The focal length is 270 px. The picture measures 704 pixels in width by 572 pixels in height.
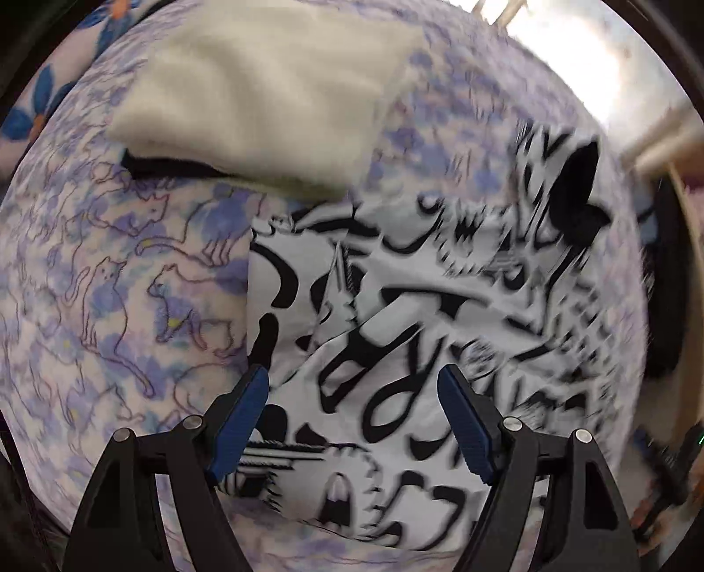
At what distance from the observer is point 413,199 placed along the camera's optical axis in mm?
241

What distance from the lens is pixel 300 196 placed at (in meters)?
0.214

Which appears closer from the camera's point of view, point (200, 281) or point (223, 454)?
point (223, 454)

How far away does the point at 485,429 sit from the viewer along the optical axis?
0.219 feet

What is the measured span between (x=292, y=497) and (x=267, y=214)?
242mm

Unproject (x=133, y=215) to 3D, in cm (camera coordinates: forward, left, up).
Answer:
(19.4, 21.5, 8.2)

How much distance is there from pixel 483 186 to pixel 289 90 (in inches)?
9.71

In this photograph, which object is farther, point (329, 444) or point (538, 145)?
point (538, 145)

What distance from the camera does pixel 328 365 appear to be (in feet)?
0.678

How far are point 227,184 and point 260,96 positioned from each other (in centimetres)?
9.1

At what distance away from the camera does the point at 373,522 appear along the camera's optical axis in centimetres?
19.3

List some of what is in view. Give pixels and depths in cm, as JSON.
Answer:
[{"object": "folded cream cloth", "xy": [264, 101], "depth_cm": 15.8}]

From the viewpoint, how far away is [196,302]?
193 millimetres

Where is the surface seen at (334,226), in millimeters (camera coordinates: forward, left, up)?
(220, 13, 60)

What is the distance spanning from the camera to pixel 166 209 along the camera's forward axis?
0.205 metres

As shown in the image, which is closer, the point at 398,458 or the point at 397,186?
the point at 398,458

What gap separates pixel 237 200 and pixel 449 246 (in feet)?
0.681

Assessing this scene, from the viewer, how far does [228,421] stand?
0.070 metres
